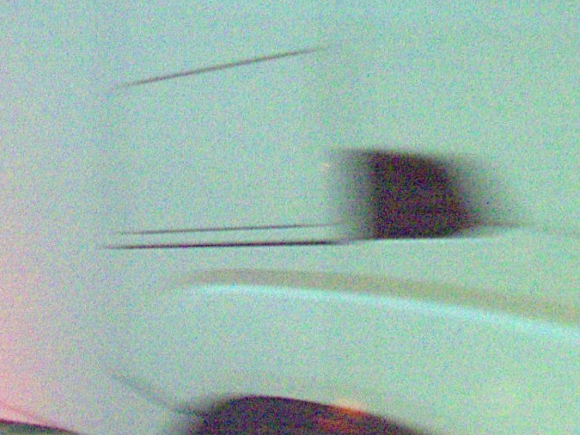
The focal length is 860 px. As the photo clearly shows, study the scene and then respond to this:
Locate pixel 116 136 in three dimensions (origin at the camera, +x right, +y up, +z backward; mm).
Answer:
(-498, 231, -2459)

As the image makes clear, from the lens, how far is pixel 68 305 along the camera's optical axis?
2560 millimetres

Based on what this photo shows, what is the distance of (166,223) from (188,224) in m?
0.08

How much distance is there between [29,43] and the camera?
103 inches

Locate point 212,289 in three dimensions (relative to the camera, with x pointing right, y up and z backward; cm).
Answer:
(-21, -19, -236)

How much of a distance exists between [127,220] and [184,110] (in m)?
0.36

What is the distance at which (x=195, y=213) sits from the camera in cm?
236

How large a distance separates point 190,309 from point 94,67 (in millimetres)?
751

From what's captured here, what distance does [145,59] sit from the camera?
248 cm

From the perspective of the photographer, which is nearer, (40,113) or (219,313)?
(219,313)

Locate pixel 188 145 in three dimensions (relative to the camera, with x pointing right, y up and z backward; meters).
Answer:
(-0.28, 0.19, -2.37)

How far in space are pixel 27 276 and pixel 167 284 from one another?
54cm

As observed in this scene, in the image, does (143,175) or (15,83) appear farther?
(15,83)

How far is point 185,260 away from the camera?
2.38 m

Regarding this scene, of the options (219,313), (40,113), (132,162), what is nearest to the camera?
(219,313)

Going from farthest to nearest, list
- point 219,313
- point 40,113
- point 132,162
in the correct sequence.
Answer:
point 40,113, point 132,162, point 219,313

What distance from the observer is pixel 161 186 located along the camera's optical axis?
2.42 metres

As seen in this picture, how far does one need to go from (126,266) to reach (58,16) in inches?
31.0

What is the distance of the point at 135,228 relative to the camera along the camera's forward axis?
7.97ft

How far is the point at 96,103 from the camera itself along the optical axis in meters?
2.53

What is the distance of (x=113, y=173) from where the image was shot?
249 centimetres

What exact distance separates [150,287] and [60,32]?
0.82 m

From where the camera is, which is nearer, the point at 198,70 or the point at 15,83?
the point at 198,70
